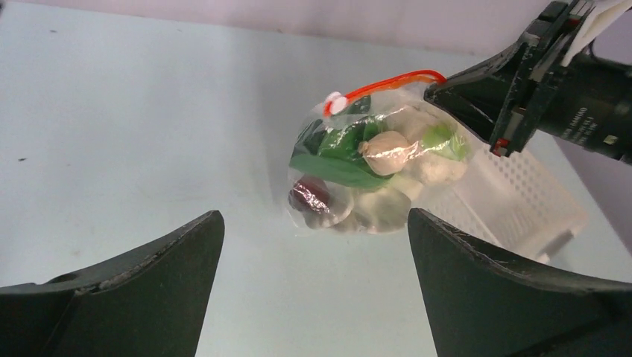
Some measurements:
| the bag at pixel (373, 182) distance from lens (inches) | 13.9 |
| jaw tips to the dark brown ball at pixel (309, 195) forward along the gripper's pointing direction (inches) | 6.0 |
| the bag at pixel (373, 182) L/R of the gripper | right |
